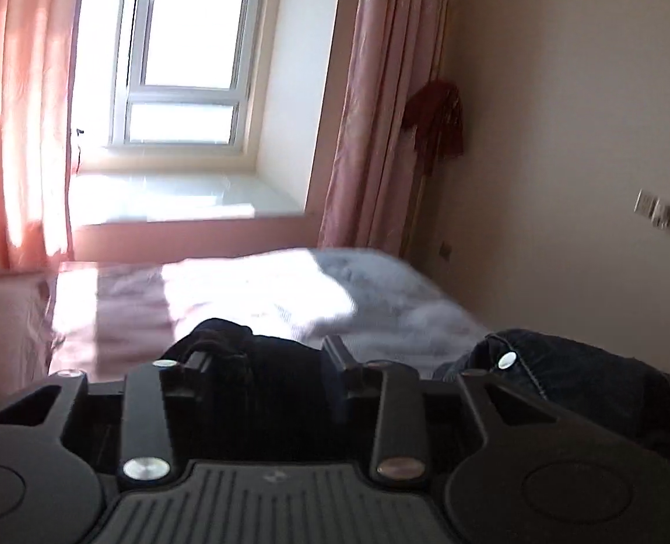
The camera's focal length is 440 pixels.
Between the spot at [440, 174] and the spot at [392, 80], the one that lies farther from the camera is the spot at [440, 174].
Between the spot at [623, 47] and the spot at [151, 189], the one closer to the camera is the spot at [623, 47].
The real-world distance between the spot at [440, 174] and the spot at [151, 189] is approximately 1.6 m.
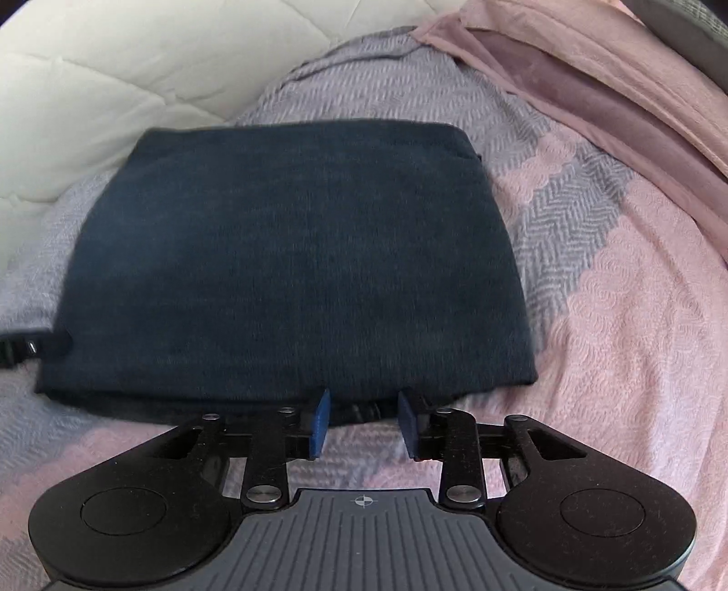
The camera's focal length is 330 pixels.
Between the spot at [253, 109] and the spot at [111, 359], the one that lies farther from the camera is the spot at [253, 109].
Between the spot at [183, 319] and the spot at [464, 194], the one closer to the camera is the spot at [183, 319].
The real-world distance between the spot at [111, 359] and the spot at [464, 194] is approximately 0.2 m.
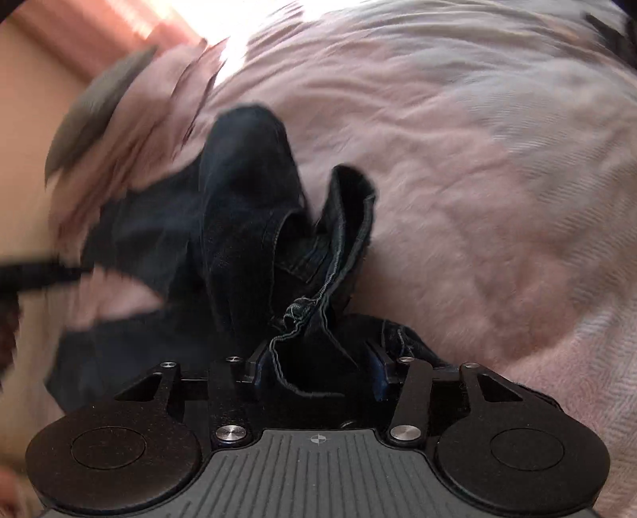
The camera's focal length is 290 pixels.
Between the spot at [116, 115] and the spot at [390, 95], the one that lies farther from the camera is the spot at [116, 115].
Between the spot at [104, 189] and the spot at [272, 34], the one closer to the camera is the spot at [272, 34].
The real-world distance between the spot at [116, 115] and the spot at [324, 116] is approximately 0.6 m.
